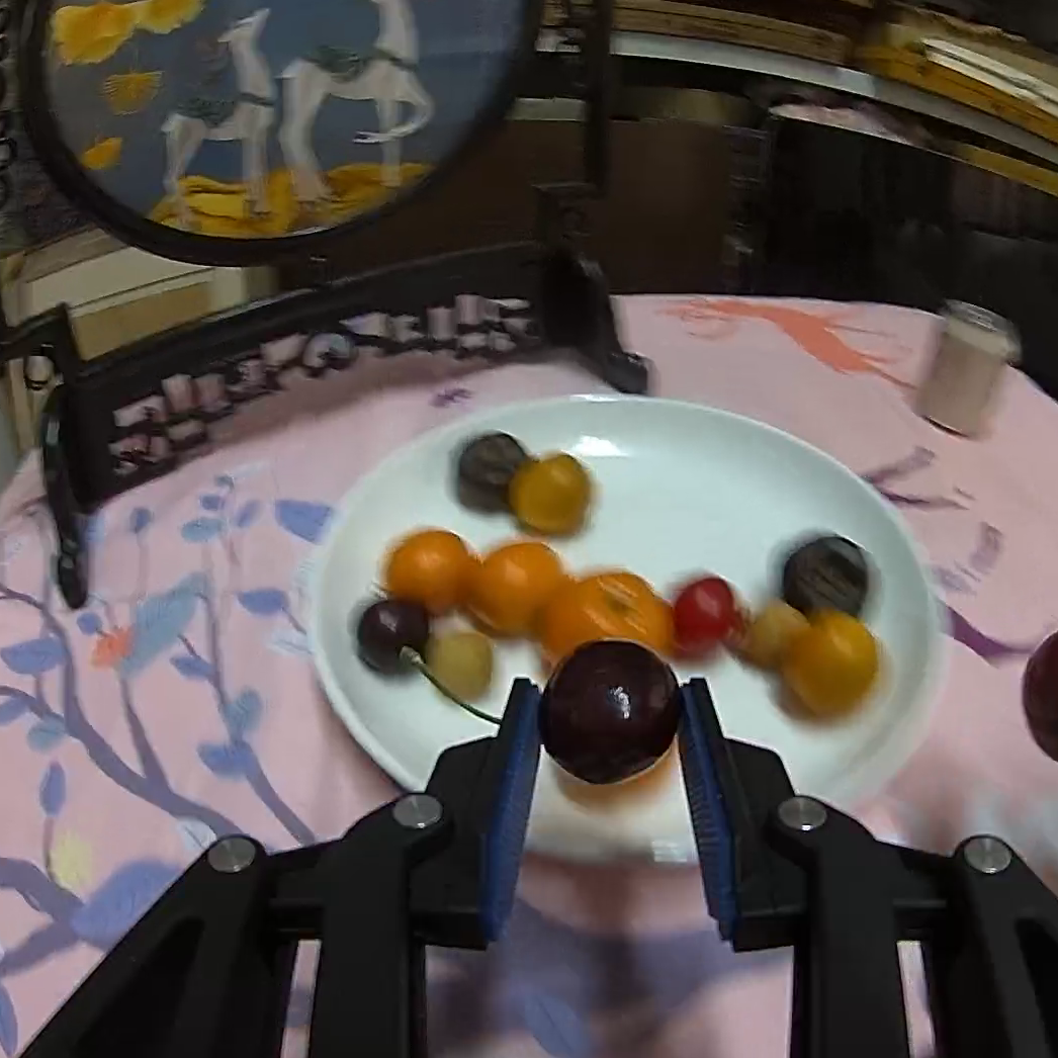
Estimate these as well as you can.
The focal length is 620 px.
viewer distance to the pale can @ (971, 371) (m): 0.38
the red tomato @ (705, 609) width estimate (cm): 3
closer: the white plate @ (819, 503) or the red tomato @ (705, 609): red tomato
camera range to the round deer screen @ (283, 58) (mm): 218
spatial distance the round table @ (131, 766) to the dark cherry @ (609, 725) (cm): 21
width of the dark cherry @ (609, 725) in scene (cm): 3
